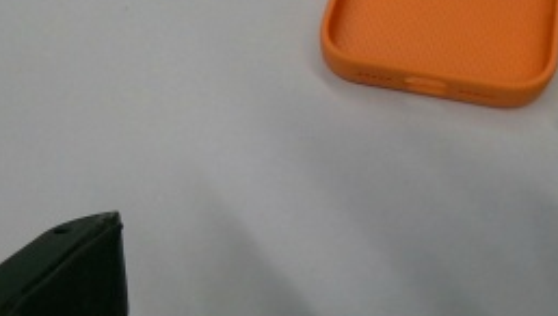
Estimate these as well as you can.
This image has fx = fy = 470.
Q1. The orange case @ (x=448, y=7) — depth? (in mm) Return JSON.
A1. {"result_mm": 166}

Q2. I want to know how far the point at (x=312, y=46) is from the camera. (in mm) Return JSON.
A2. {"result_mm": 170}

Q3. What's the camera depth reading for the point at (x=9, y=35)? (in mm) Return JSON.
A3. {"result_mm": 199}

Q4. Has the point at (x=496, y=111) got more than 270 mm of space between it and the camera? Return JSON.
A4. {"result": false}

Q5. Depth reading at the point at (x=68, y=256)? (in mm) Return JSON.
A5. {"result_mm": 71}

